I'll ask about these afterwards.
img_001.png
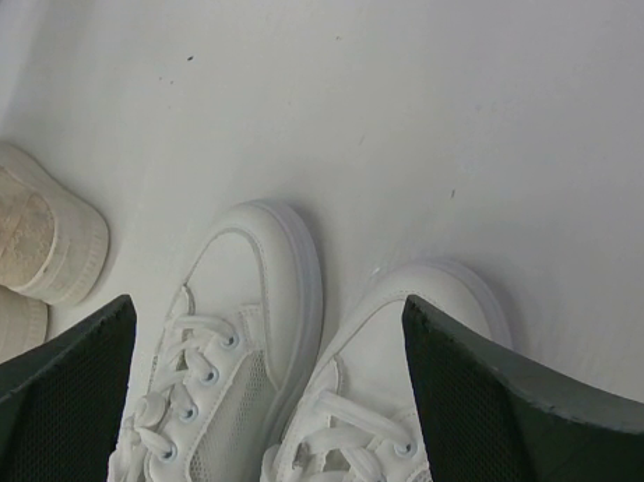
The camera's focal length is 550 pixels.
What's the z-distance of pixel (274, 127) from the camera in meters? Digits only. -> 0.355
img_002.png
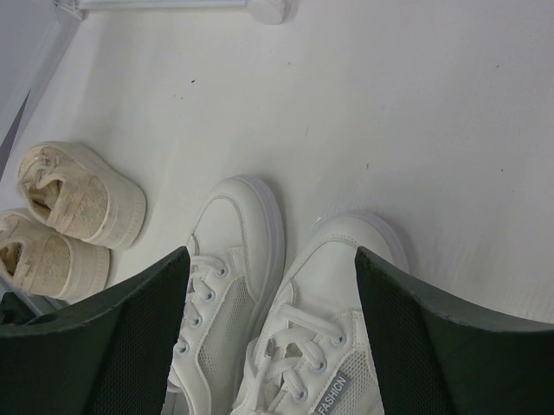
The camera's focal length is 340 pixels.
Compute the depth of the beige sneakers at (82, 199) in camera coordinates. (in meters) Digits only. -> 0.342
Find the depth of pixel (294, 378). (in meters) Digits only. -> 0.198
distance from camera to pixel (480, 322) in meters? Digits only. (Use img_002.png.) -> 0.068
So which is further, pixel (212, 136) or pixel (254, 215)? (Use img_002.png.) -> pixel (212, 136)
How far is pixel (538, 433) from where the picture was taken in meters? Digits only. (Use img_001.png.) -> 0.076
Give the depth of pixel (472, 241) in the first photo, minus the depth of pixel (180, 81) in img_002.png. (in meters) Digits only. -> -0.113
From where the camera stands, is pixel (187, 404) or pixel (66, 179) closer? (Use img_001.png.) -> pixel (187, 404)
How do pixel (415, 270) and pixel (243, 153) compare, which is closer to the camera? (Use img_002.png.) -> pixel (415, 270)
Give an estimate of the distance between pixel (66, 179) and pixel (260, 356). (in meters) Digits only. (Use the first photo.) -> 0.280
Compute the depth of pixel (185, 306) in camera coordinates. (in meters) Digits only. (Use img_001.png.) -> 0.289
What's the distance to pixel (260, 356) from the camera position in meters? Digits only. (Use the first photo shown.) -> 0.268
